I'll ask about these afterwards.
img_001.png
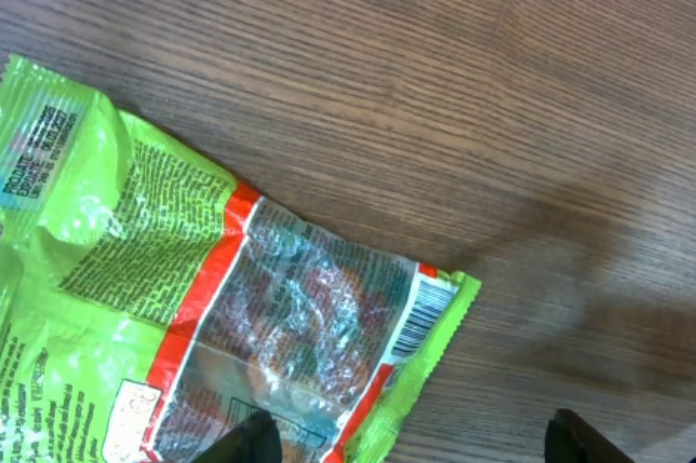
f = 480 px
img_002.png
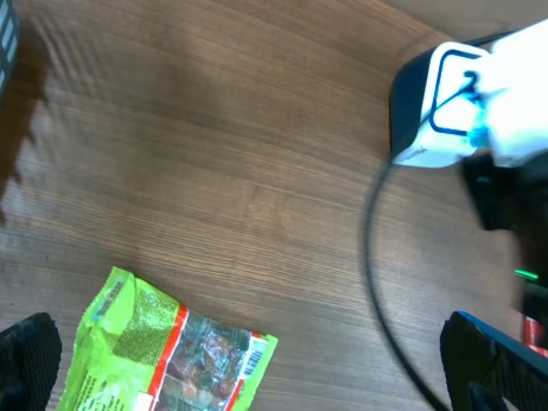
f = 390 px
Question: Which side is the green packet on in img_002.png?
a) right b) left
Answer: b)

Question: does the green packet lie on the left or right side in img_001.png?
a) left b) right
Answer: a)

